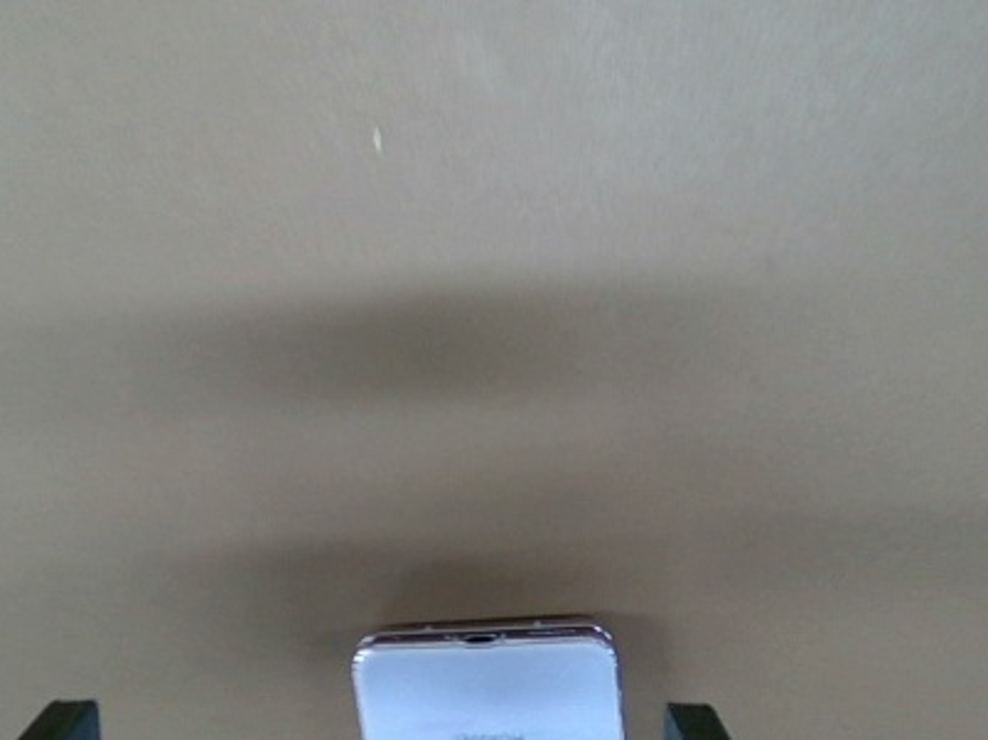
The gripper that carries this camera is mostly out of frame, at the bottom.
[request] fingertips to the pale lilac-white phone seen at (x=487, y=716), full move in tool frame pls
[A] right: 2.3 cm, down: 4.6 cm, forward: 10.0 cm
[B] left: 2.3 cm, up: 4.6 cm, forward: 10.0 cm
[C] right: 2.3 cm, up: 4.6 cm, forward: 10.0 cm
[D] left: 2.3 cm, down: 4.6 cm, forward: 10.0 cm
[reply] A
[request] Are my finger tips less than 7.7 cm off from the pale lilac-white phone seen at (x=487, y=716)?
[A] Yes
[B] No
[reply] B
